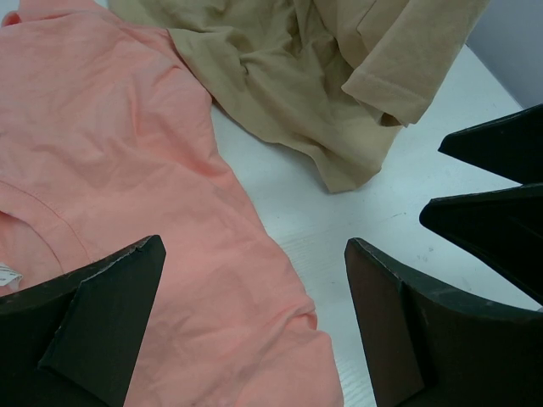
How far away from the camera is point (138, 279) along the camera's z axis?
0.12 meters

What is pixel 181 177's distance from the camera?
0.31 m

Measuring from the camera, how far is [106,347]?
100 millimetres

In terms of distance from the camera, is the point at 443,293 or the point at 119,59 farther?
the point at 119,59

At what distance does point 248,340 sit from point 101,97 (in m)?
0.26

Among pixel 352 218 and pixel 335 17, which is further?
pixel 335 17

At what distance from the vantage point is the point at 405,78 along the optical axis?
9.81 inches

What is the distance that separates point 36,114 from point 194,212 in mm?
157

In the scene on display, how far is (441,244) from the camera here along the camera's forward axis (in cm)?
37.7

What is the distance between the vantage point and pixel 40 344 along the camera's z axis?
0.07m

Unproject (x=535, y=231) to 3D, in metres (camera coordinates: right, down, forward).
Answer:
(0.112, 0.010, 0.136)

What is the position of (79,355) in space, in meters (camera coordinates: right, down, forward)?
(-0.048, 0.039, 0.085)

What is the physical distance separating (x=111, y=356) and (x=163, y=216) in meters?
0.20

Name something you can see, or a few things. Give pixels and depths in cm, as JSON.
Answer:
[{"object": "table", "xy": [263, 178], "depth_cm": 35.6}]

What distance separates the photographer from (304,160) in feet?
1.25

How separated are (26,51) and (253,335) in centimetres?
31.8

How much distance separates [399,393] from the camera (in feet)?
0.30

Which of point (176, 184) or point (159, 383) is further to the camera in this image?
point (176, 184)
